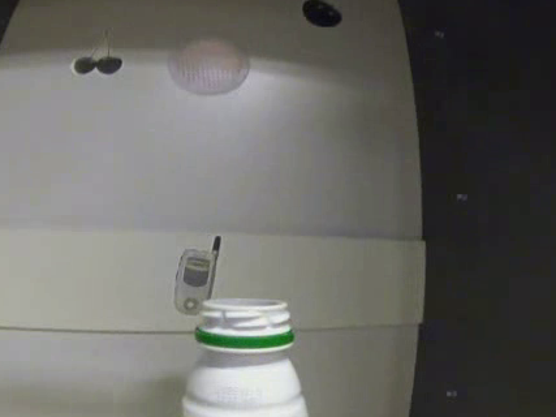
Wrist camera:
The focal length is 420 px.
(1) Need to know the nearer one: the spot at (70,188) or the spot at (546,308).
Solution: spot at (546,308)
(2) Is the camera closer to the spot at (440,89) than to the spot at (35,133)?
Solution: No
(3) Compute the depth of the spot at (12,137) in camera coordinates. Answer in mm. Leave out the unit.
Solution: 254
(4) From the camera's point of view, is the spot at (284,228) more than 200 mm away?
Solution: Yes
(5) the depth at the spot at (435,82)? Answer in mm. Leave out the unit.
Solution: 323
